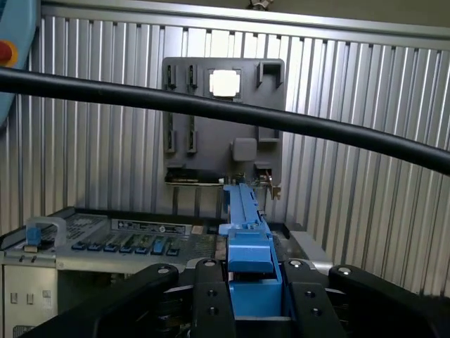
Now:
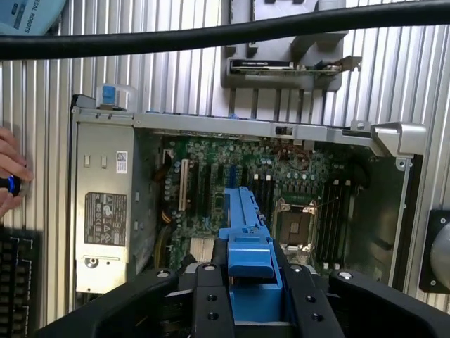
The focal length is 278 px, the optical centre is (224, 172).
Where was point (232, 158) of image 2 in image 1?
hidden
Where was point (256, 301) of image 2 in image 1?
moved
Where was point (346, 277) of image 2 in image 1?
on the gripper
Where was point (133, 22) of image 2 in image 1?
[79, 125]
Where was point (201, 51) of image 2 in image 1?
[145, 152]
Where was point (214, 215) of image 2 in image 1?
hidden
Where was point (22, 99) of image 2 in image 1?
out of view
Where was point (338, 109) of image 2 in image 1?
[279, 206]
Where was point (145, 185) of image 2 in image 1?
[80, 300]
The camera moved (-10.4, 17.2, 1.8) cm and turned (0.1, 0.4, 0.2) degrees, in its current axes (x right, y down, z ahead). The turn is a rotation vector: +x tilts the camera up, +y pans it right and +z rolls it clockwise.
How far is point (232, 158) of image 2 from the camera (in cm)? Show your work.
Same point in image 1: hidden, so can't triangulate
Depth ≈ 47.4 cm
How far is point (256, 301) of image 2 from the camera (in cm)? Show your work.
Same point in image 1: it moved, so can't triangulate
Depth ≈ 10.6 cm
